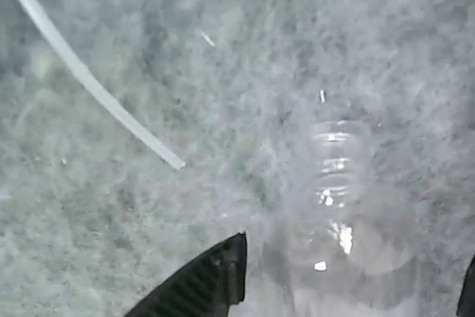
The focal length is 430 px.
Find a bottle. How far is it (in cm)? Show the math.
Location: (341, 261)
Opposite edges: (265, 266), (417, 266)
Apparent size = 417 - 265 = 152 px
Actual size ≈ 5.2 cm
Depth = focal length * actual size / apparent size = 430 * 5.2 / 152 = 14.7 cm
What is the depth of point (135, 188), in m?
0.134
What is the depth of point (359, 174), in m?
0.133
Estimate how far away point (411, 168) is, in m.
0.132
